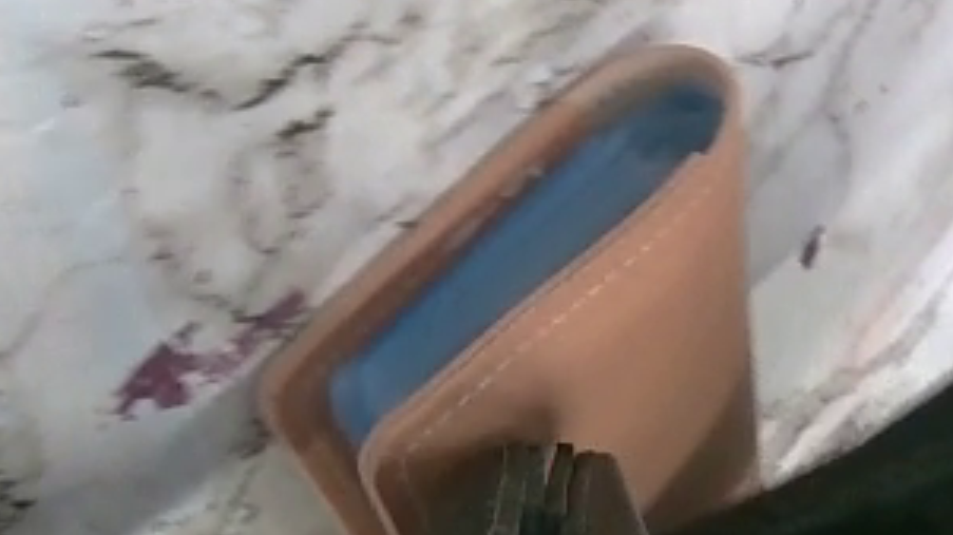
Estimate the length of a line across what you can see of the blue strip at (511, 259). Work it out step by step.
Actual size ≈ 6.6 cm
Edges: (334, 414), (708, 87)
Apparent size = sqrt((708 - 334)^2 + (414 - 87)^2) = 497 px
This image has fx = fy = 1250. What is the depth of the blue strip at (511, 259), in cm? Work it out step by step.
Depth = focal length * actual size / apparent size = 1250 * 6.6 / 497 = 16.6 cm
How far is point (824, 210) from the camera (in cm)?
25.4
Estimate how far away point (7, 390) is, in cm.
12.0
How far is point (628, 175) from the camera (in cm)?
16.3
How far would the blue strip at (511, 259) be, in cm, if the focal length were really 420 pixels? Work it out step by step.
Depth = focal length * actual size / apparent size = 420 * 6.6 / 497 = 5.6 cm
